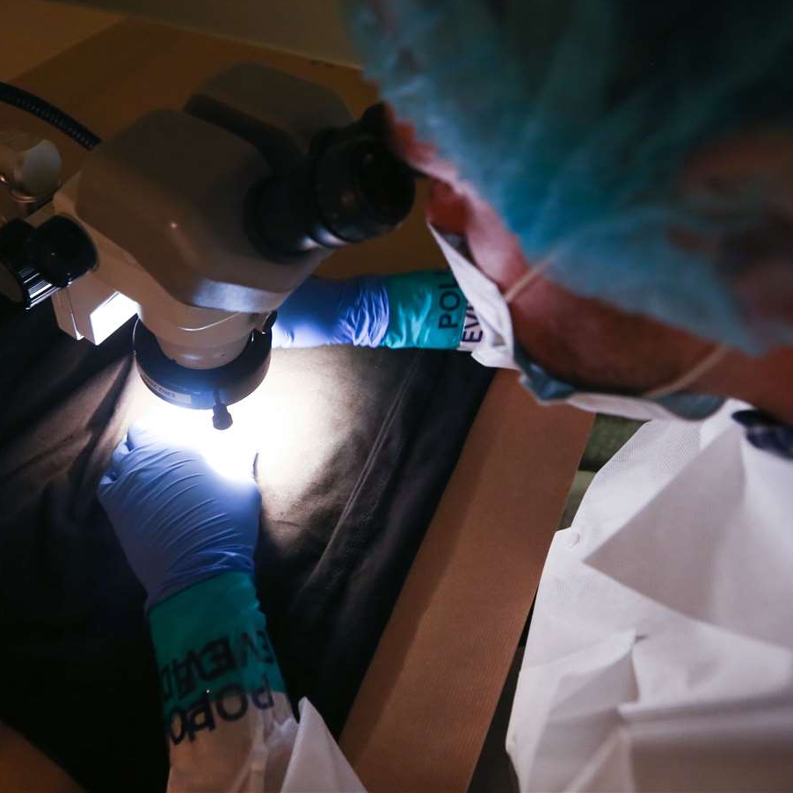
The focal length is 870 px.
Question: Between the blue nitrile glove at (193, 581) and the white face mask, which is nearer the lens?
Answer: white face mask

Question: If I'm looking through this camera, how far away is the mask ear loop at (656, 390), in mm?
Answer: 391

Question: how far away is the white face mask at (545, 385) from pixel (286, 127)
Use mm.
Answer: 174

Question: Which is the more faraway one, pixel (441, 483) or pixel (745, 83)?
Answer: pixel (441, 483)

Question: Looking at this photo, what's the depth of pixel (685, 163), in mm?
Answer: 296

